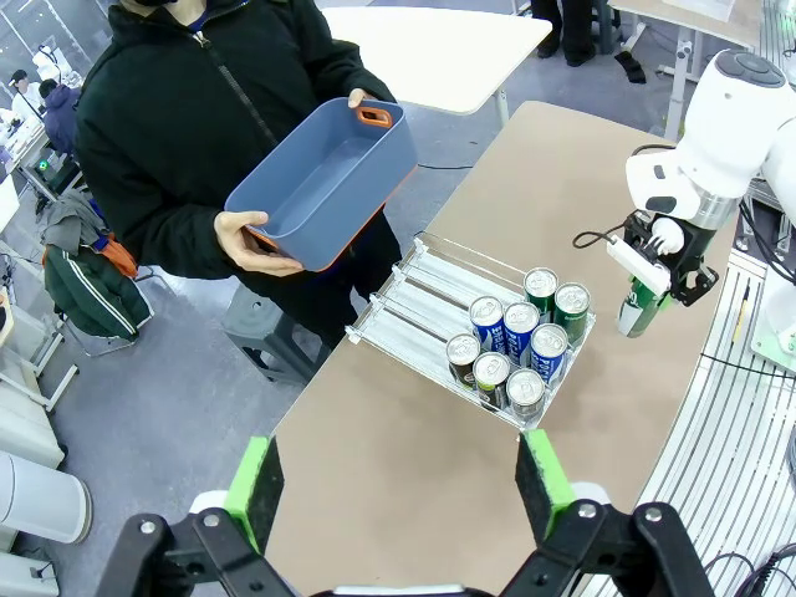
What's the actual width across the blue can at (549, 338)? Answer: Roughly 4.7 centimetres.
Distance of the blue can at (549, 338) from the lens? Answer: Roughly 59.2 centimetres.
